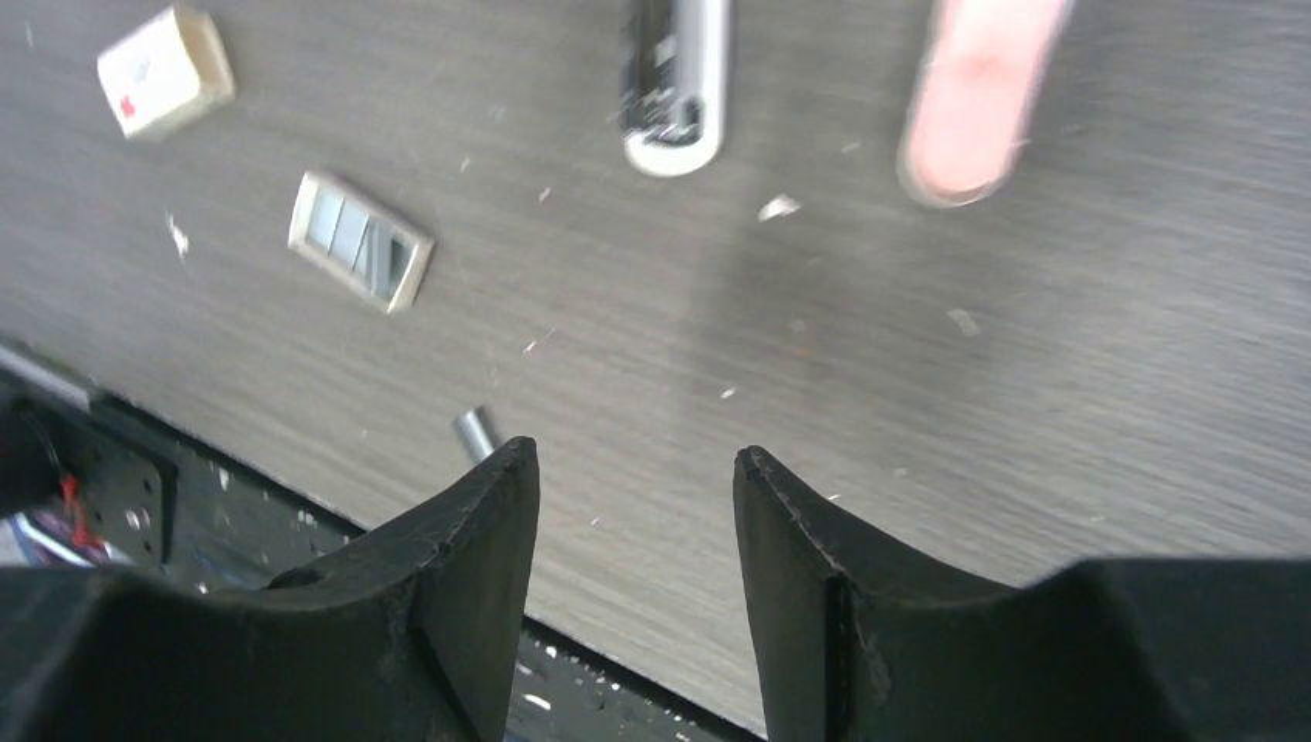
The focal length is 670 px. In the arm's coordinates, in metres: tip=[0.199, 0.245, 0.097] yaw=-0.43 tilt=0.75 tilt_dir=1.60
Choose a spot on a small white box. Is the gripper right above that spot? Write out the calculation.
Small white box: pixel (166, 73)
Spot straight below the gripper: (735, 382)
Gap right in the picture ≈ -0.230 m
Gap up in the picture ≈ 0.113 m
Picture right, in the arm's axes = (cos(yaw), sin(yaw)) = (cos(-0.43), sin(-0.43)) = (0.909, -0.417)
Picture up, in the arm's axes = (-sin(yaw), cos(yaw)) = (0.417, 0.909)
Move = gap right · picture right + gap up · picture up = -0.230 · (0.909, -0.417) + 0.113 · (0.417, 0.909) = (-0.162, 0.199) m
Goal = tip + move = (0.199, 0.245) + (-0.162, 0.199) = (0.037, 0.444) m
Distance to move = √((-0.162)² + 0.199²) = 0.257 m
Lined up (within 0.02 m)? 0.257 ≥ 0.02, so no
